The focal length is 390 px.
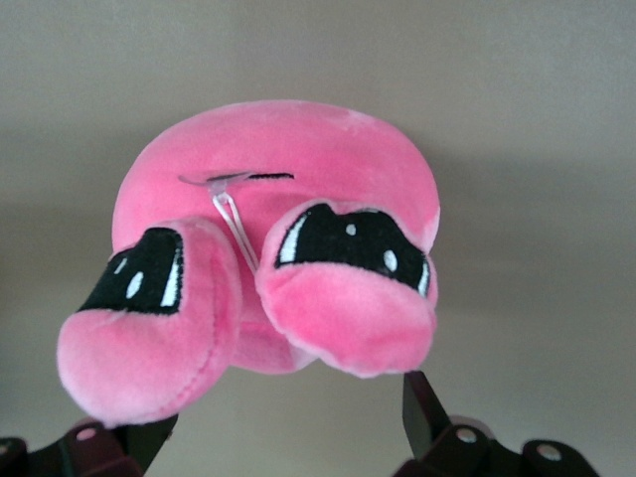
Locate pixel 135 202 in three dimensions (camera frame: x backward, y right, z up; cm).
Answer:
(-16.1, -7.8, 1.6)

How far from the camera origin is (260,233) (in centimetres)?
13.9

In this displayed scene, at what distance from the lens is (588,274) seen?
313 millimetres

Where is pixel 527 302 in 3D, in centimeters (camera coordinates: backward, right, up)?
(-32.3, 17.5, -5.3)

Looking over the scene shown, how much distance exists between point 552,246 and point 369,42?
21.1 centimetres

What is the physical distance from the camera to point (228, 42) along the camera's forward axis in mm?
255

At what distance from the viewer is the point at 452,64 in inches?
10.13

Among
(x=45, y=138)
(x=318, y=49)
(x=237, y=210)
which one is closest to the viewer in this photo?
(x=237, y=210)

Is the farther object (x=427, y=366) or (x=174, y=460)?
(x=174, y=460)

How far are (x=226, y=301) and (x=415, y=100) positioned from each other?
0.695 feet

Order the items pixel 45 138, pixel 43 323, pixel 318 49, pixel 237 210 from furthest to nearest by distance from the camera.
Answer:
1. pixel 43 323
2. pixel 45 138
3. pixel 318 49
4. pixel 237 210

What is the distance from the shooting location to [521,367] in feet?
1.14

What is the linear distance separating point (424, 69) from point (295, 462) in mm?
388

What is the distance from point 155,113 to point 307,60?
0.375 ft

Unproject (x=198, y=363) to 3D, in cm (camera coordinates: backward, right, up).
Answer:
(-10.3, -3.3, -3.3)

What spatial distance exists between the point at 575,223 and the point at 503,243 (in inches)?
2.22

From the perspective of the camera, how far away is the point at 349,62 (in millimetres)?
258

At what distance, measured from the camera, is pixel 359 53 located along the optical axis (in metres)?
0.26

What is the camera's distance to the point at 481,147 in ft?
0.91

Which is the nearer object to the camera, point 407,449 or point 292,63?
point 292,63

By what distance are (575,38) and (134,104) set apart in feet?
0.99

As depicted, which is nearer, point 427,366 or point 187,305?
point 187,305

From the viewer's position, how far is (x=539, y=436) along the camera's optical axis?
379 mm
